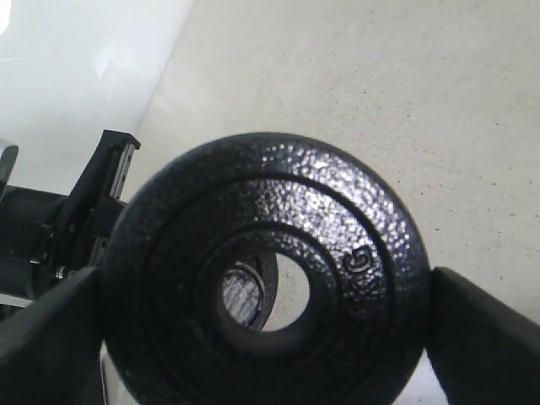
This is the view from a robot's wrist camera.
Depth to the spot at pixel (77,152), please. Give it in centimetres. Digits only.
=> 82.6
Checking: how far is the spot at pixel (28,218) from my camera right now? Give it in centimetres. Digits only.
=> 23.9
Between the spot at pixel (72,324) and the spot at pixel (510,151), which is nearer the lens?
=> spot at pixel (72,324)
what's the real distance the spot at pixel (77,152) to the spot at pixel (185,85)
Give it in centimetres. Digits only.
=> 27.7
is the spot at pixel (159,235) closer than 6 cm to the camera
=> No
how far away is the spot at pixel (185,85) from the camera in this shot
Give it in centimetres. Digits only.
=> 72.1
